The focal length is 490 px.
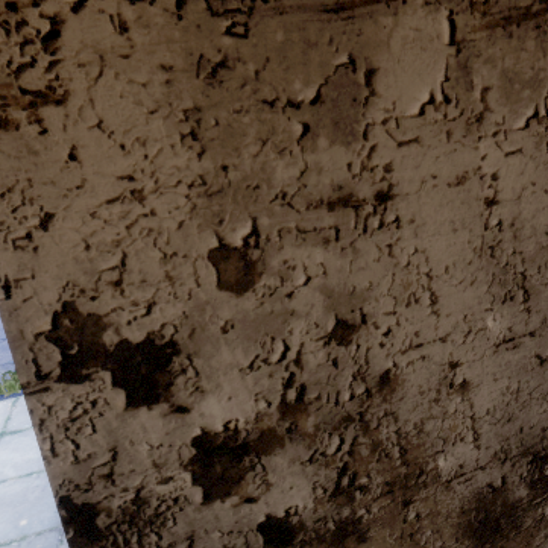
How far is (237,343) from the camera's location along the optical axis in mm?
1318

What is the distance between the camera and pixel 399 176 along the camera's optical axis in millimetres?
1300

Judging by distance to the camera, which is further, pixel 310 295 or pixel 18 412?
pixel 18 412

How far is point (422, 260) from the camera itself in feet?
4.58

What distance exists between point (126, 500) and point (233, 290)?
646 millimetres

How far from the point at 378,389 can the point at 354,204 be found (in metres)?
0.59

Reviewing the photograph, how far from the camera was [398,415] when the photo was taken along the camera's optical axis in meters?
1.53

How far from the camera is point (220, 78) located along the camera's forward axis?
1117 mm

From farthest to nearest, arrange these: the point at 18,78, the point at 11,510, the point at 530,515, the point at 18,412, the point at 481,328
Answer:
the point at 18,412
the point at 11,510
the point at 530,515
the point at 481,328
the point at 18,78

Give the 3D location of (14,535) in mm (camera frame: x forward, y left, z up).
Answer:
(5034, 2514, -2547)

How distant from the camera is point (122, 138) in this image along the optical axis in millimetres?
1103

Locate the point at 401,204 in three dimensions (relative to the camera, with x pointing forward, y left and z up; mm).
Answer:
(1325, -359, 196)

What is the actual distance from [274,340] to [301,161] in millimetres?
488

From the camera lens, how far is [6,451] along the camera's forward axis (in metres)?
6.35

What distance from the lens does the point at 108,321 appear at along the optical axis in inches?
47.8

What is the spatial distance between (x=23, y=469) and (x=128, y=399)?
5664 millimetres

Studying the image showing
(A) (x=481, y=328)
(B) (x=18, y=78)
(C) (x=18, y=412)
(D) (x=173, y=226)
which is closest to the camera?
(B) (x=18, y=78)

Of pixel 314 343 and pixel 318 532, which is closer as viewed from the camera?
pixel 314 343

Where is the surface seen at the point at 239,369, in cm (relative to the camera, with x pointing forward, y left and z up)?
(134, 9, -26)

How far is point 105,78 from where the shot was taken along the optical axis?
1.06 m

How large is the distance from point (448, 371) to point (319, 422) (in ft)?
1.49

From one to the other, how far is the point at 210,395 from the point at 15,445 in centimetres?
622

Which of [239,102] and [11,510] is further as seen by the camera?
[11,510]
